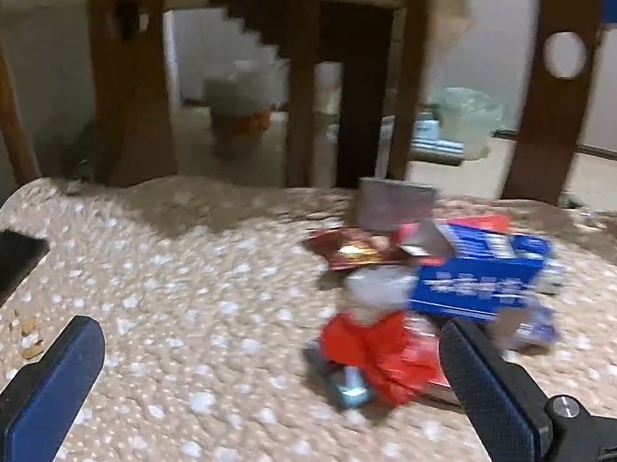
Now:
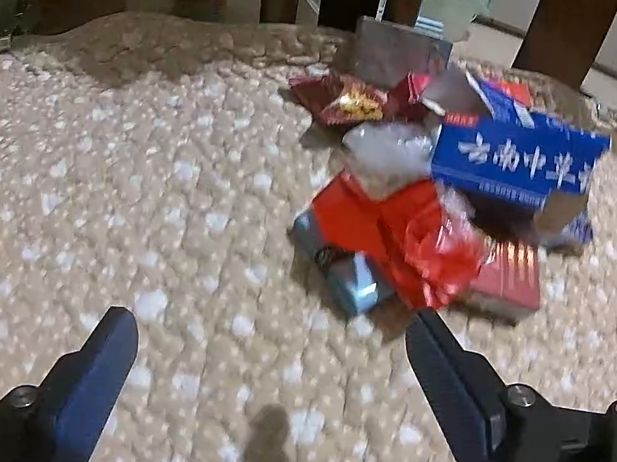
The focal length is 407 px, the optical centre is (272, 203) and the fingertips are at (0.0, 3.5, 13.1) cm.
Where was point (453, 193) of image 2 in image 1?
[421, 319]
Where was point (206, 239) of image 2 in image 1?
[243, 357]
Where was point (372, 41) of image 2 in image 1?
[372, 196]
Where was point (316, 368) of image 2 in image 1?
[318, 445]
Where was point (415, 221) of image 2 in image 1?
[390, 342]
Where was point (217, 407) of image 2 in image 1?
out of view
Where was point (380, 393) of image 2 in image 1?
out of view
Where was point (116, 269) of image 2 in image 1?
[176, 377]
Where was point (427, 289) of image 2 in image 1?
[400, 390]
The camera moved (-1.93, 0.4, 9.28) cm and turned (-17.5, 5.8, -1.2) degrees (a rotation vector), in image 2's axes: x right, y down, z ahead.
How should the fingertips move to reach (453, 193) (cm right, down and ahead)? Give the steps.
In image 1: (421, 319)
Lens distortion: large, but it has little effect on this depth
Without the rotation = (421, 319) rotated by (17.5, -5.8, 1.2) degrees = (370, 193)
Parallax in x = 370 - 453 = -83 px
Pixels from centre = 370 - 272 = 98 px
Depth = (focal length * move right - pixels from centre * move ahead) / parallax = (407 * (-1.93) - 98 * 9.28) / (-83) = (-785.51 - 909.44) / (-83) = -1694.95 / (-83) = 20.4 cm
Right of the camera: about 9.8 cm
Down from the camera: about -0.5 cm
From the fingertips = (right, down, depth) - fingertips = (9.8, -0.5, 20.4) - (0.0, 3.5, 13.1) = (9.8, -4.0, 7.3) cm
Between the fingers? no
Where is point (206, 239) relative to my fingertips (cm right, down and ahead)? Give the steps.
In image 1: (243, 357)
Lens distortion: too large to triangulate
Depth: about 22.9 cm
Right of the camera = (x - centre x) * depth / focal length = (206 - 272) * 22.9 / 407 = -3.7 cm
Down from the camera = (y - centre y) * depth / focal length = (239 - 203) * 22.9 / 407 = 2.0 cm
From the fingertips = (right, down, depth) - fingertips = (-3.7, 2.0, 22.9) - (0.0, 3.5, 13.1) = (-3.7, -1.5, 9.8) cm
Between the fingers? no
